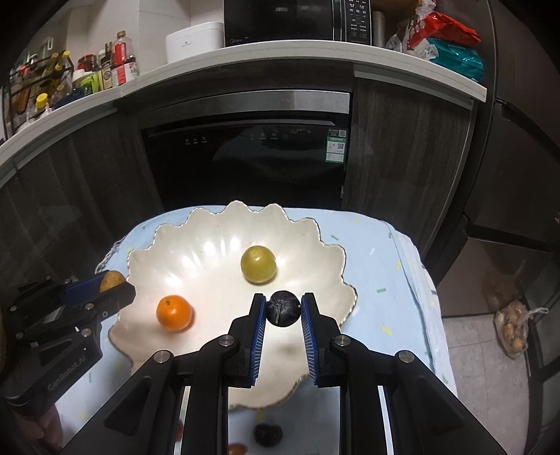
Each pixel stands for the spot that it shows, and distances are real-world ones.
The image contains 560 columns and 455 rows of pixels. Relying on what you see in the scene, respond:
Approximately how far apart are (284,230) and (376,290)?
0.15m

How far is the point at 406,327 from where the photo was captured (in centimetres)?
22.3

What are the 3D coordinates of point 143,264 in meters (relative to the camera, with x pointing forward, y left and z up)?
(0.251, 0.192, -0.032)

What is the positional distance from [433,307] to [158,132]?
2.420ft

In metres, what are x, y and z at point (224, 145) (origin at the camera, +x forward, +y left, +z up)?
(0.499, 0.149, 0.243)

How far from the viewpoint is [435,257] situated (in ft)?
1.85

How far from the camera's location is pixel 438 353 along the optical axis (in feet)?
0.60

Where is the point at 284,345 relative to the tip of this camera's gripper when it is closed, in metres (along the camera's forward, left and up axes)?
(0.085, 0.000, -0.077)

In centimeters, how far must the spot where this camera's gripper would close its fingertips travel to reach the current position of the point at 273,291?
14.9

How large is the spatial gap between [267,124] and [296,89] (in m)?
0.11

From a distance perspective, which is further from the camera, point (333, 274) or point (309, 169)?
point (309, 169)

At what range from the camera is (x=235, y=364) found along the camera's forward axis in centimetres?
6.9

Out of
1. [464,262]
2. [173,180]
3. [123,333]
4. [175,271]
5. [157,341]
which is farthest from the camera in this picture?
[173,180]

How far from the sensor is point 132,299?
0.447ft

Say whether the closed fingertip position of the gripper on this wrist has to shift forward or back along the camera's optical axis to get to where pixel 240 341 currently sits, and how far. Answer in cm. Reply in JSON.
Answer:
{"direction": "back", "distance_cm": 4.7}

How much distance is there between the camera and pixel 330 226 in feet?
1.21

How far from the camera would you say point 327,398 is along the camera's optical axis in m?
0.17

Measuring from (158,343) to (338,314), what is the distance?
210mm

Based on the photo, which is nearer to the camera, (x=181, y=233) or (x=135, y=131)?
(x=181, y=233)

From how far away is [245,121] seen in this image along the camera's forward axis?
1.478 feet

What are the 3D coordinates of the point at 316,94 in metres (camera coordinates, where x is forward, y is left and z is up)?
(0.378, -0.071, 0.312)

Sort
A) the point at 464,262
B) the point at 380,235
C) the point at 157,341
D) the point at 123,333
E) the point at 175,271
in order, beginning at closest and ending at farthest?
the point at 123,333 < the point at 157,341 < the point at 175,271 < the point at 380,235 < the point at 464,262

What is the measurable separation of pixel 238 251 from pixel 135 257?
6.05 inches

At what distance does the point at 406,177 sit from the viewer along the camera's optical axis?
1.534 feet

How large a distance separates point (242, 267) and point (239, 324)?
18.1cm

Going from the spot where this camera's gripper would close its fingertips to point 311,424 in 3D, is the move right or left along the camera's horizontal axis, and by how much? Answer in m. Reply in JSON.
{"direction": "right", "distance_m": 0.027}

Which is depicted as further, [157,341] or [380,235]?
[380,235]
